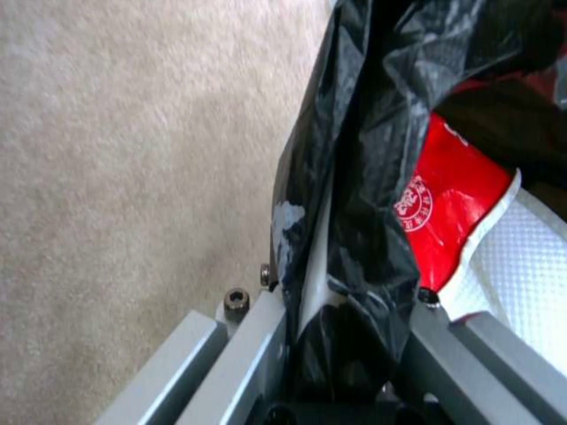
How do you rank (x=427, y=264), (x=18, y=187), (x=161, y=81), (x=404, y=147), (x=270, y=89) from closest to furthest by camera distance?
(x=404, y=147)
(x=427, y=264)
(x=18, y=187)
(x=161, y=81)
(x=270, y=89)

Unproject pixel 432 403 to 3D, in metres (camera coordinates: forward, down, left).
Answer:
(0.071, 0.036, -0.037)

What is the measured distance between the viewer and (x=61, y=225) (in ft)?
0.926

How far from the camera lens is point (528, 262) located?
176 mm

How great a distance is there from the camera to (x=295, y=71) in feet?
1.672

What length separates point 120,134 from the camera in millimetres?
325

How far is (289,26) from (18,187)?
42.5 centimetres

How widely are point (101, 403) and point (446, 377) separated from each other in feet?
1.068

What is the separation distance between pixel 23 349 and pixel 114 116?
0.191m

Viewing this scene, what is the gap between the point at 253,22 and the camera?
0.461 meters

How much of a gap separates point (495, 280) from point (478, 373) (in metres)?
0.140

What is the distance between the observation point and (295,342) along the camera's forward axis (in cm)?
8.4

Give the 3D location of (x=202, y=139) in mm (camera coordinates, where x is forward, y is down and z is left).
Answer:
(383, -71, 108)

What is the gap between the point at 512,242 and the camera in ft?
0.586

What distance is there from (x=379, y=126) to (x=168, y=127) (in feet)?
1.116

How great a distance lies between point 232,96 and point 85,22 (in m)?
0.182

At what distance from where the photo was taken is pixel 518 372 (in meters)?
0.067

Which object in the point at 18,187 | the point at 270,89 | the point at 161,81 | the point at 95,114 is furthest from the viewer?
the point at 270,89

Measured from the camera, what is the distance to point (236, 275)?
1.273ft

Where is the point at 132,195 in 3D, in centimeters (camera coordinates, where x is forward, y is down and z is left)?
(32.4, -1.2, 17.0)

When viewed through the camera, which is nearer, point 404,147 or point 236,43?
point 404,147

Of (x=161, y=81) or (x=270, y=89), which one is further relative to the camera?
(x=270, y=89)

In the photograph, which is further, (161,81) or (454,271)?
(161,81)
